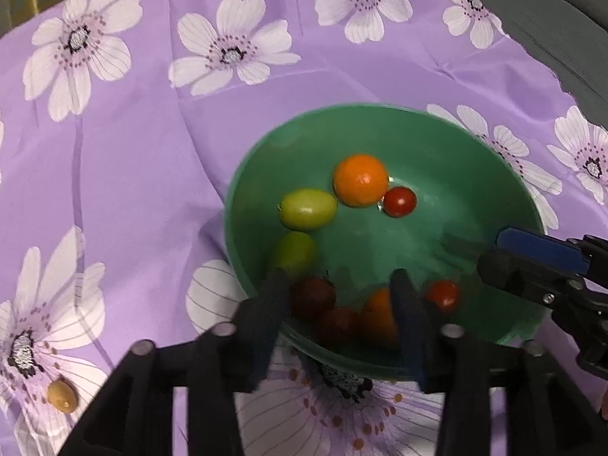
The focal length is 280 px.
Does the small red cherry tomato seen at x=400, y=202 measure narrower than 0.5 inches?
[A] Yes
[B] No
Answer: [B]
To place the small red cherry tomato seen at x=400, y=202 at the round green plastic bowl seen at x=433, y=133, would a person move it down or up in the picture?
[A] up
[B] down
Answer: [A]
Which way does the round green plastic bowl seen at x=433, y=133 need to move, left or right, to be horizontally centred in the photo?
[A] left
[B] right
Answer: [A]
